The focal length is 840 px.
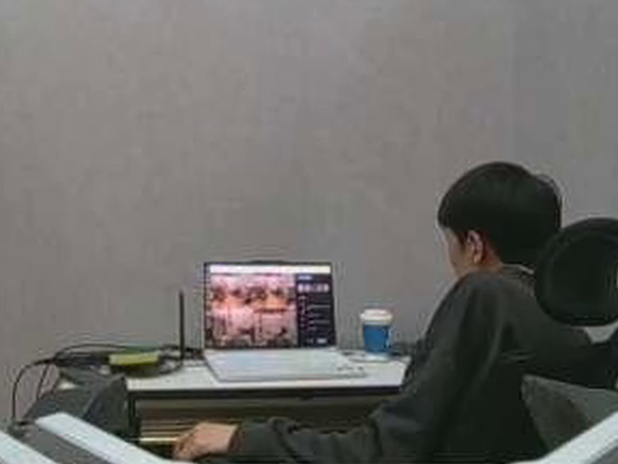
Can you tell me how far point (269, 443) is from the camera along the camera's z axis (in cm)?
132.5

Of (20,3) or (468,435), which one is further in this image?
(20,3)

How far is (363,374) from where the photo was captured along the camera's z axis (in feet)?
6.485

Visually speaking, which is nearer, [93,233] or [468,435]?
[468,435]

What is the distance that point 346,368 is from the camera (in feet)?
6.673

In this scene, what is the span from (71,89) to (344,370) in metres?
1.053

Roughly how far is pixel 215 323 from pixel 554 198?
3.187 ft

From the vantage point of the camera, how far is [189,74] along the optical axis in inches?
91.26

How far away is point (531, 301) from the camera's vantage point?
4.212 ft

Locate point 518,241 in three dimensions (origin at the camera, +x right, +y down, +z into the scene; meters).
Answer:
(0.357, 0.015, 1.446)

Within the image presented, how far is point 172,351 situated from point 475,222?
101.6 centimetres

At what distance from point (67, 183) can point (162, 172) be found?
0.256 meters

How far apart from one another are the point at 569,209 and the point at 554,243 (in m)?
0.996

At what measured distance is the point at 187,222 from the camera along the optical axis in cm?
232.4

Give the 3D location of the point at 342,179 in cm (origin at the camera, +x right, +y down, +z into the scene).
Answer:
(9.5, -15.2, 240.2)

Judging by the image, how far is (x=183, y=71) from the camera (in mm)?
2314

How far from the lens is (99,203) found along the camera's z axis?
7.480ft

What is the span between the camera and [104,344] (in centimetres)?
228.3

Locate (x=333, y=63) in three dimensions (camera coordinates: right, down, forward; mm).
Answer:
(71, -484, 2392)

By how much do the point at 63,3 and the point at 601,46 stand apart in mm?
1404
